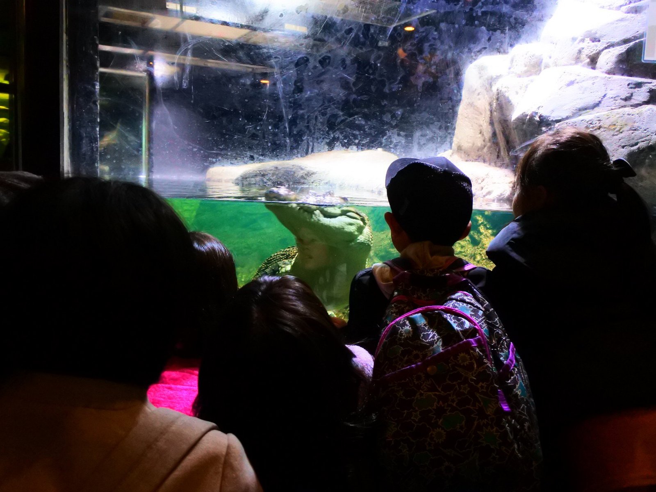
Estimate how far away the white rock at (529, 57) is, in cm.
305.3
